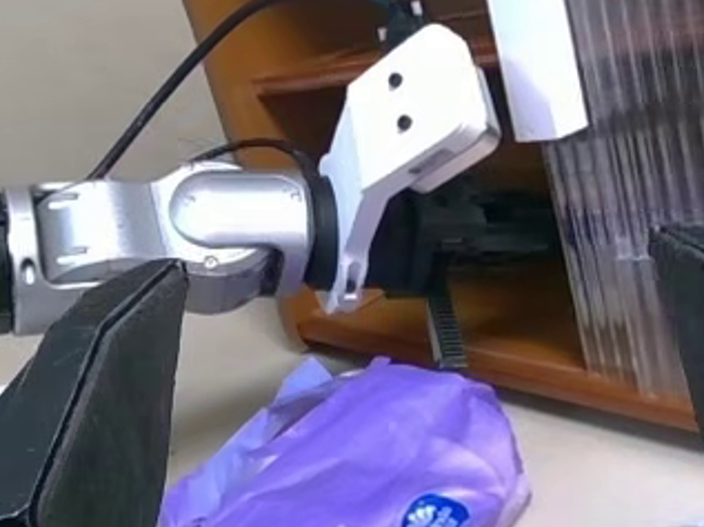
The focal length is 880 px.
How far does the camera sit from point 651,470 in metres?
0.349

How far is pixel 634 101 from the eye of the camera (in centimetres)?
32.7

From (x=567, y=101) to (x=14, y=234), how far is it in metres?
0.214

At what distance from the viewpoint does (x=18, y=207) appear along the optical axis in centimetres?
32.9

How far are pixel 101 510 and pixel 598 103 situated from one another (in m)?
0.298

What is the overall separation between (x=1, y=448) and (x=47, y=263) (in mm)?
273

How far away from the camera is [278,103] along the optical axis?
0.506m

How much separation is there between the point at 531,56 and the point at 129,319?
26.1cm

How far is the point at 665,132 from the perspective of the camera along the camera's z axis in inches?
12.71

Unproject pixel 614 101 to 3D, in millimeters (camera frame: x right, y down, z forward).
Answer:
(100, -62, 332)

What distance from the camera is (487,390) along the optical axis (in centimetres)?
33.4

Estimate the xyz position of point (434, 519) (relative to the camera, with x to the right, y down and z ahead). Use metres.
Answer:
(0.028, 0.084, 0.296)

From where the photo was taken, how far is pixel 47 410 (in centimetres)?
7.4

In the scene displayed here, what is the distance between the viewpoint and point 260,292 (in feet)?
1.256

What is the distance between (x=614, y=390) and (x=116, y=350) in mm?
327

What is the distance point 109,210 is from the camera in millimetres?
338

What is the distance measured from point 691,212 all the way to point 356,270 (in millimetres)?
132

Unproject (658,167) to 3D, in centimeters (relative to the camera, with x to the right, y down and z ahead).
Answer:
(11.5, -3.6, 32.9)
